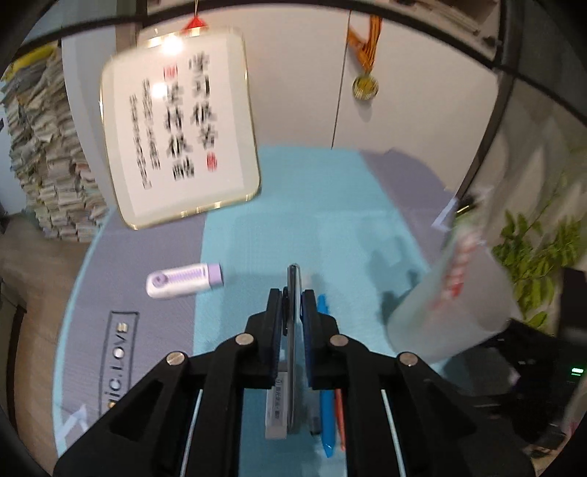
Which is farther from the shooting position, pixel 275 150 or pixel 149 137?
pixel 275 150

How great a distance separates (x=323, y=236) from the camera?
0.817 ft

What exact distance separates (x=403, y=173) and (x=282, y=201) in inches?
9.28

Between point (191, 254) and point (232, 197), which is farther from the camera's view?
point (232, 197)

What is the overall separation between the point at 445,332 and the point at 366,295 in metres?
0.096

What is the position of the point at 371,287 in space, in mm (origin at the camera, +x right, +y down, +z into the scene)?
(76, 47, 209)

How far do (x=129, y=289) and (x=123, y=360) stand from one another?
0.077m

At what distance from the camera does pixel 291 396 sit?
0.438 feet

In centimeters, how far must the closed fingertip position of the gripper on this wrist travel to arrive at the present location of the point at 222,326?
8.6

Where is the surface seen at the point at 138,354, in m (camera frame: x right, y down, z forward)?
(-0.138, 0.101, 0.144)

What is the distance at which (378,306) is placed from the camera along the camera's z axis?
195 millimetres

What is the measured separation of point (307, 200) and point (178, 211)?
0.542ft

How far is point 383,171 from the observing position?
35.9 cm

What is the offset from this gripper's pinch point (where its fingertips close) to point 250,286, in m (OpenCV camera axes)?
(-0.041, 0.009, 0.072)

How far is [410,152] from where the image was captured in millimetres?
584

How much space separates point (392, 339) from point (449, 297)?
8.1 cm

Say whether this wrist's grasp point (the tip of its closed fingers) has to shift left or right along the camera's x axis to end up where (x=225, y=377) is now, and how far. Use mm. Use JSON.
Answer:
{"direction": "left", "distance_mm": 21}

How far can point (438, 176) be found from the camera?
0.646 meters

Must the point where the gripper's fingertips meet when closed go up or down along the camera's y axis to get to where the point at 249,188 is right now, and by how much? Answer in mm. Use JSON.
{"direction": "up", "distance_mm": 99}

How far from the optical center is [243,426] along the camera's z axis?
120mm

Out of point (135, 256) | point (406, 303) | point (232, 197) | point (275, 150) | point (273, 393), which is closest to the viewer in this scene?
point (273, 393)

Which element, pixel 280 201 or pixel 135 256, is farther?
pixel 280 201

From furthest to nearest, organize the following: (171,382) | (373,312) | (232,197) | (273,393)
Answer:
(232,197) > (373,312) > (273,393) > (171,382)

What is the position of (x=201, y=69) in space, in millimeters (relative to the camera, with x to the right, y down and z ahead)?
(-111, -201, 193)

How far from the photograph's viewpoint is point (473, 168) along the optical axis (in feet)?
2.014

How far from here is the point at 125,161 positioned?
0.660 ft

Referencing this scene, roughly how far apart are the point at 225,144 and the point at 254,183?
62 mm
